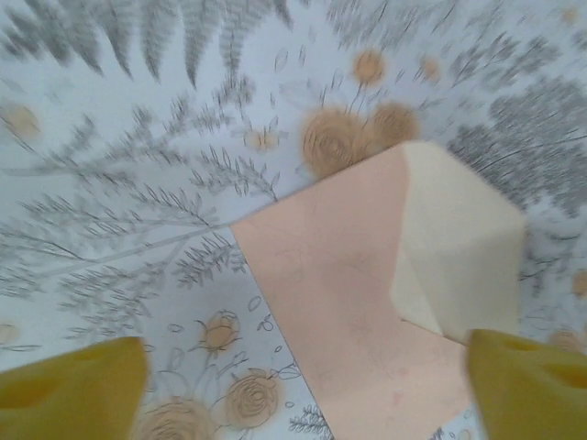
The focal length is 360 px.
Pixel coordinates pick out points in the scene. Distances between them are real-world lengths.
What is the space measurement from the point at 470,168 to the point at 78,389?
239mm

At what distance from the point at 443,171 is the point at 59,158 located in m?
0.211

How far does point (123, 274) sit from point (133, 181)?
0.045 metres

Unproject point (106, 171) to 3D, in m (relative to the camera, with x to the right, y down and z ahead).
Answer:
(-0.089, -0.023, 0.167)

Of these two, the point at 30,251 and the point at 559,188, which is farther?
the point at 559,188

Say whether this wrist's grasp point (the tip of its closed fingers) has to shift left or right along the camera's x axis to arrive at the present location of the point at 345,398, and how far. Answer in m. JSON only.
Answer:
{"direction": "right", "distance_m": 0.025}

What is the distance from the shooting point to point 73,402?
68 millimetres

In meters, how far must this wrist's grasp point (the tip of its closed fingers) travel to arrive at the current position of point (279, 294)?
0.095

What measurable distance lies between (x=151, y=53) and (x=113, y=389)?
15.8cm

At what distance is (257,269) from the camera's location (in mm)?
185

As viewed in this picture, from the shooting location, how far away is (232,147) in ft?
0.613

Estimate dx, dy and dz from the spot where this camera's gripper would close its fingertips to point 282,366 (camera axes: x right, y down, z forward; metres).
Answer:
(-0.009, 0.042, 0.093)

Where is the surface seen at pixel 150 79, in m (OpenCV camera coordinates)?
(-0.072, -0.070, 0.176)

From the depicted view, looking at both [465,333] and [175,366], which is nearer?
[175,366]

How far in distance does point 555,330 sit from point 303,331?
0.189 metres

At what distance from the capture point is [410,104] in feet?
0.733

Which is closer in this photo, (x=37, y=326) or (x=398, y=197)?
(x=37, y=326)

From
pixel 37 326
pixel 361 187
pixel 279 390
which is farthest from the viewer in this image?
pixel 361 187

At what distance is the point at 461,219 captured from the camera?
0.747 ft

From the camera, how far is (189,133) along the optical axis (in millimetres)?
180

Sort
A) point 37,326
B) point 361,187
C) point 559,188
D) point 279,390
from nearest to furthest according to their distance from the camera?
point 37,326
point 279,390
point 361,187
point 559,188

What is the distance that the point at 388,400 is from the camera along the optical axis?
0.202 metres

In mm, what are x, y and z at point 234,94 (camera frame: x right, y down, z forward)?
(-33, -67, 189)

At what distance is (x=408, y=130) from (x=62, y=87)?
0.614 ft

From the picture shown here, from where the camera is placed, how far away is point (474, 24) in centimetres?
24.6

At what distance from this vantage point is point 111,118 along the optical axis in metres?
0.169

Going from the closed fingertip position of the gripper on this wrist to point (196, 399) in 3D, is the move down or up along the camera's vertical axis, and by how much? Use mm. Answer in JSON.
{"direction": "down", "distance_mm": 52}
